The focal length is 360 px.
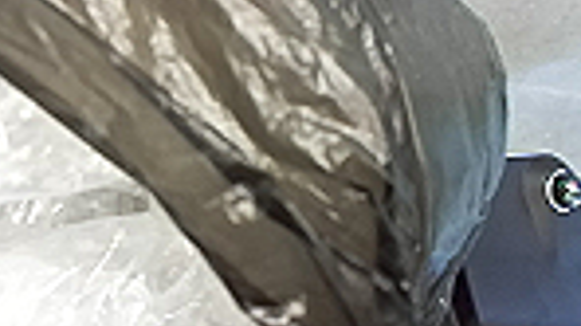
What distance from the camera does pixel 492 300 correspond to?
1.439ft

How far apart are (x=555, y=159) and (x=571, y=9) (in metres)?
0.799

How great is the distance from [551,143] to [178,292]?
1104 millimetres

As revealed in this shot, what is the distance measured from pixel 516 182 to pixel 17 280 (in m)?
0.542

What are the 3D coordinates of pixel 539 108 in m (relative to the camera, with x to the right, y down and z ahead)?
(0.651, -0.144, 0.964)

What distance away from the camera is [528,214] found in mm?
483

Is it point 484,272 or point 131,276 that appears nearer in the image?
point 131,276

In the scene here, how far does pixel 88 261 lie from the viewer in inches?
5.66

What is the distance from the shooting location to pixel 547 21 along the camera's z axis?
1.004 m

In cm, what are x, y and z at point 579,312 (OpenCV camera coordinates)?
(37.3, 19.4, 47.5)

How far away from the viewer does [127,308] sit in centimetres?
14.0

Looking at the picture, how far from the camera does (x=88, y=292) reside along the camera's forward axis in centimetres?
14.3

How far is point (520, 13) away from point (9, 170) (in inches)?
45.94

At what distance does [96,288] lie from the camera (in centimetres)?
14.2

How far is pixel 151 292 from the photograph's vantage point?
14.2 centimetres

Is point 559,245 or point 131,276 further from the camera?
point 559,245

